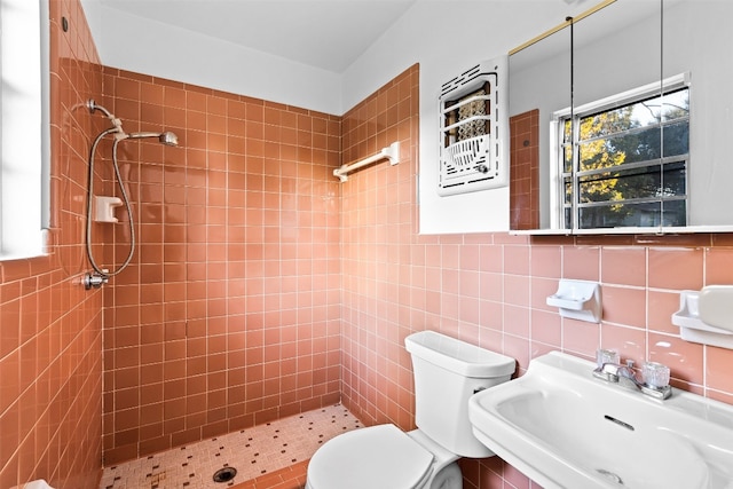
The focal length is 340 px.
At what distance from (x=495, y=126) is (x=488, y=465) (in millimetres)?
1324

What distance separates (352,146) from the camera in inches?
91.4

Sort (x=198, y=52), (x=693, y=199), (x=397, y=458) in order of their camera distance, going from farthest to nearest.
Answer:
(x=198, y=52), (x=397, y=458), (x=693, y=199)

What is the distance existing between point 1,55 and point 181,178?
3.70ft

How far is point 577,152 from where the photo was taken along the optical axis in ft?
3.52

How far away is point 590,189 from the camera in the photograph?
104cm

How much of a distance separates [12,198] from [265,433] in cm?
181

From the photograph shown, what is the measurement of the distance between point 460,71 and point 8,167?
1.54 meters

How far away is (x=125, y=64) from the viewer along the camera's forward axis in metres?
1.81

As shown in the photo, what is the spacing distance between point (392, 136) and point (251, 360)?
163cm

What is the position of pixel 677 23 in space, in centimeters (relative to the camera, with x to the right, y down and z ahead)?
(78, -56, 85)

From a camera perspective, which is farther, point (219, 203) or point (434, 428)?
point (219, 203)

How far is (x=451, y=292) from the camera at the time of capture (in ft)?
5.05

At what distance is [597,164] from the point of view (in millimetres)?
1024

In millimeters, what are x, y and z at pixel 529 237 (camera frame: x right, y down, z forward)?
(587, -25, 1214)

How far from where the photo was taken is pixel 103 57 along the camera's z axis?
1761 mm

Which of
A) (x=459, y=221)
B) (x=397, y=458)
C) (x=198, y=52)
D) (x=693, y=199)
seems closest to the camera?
(x=693, y=199)

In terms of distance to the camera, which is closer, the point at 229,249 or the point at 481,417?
the point at 481,417

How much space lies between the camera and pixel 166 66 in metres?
1.92

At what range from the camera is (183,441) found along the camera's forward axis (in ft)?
6.49

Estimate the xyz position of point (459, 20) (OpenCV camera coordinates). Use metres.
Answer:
(0.40, -0.97, 1.46)

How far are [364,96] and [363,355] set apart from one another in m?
1.68

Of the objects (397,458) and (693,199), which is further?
(397,458)
